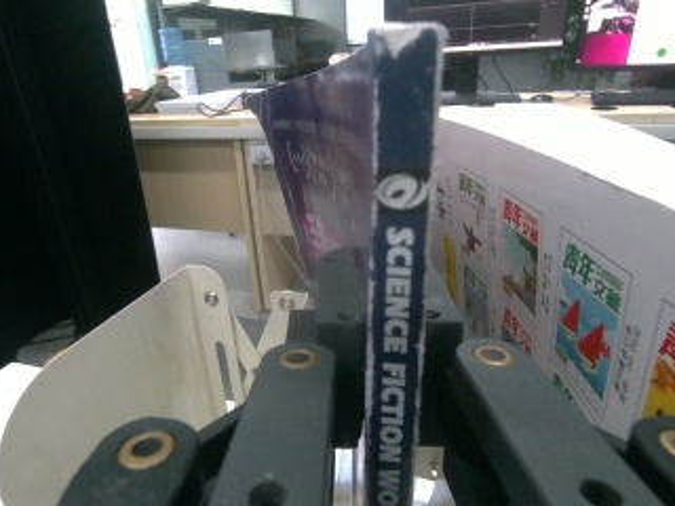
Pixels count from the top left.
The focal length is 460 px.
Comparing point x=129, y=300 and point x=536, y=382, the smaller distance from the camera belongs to point x=536, y=382.
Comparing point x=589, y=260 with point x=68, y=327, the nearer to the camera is point x=589, y=260.
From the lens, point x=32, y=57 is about 115.2 cm away.
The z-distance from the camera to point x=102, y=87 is 118.4 cm.
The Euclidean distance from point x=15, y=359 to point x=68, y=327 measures 18.9 cm.
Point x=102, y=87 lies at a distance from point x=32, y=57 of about 18.0 cm.
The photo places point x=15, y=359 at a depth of 132.9 cm.
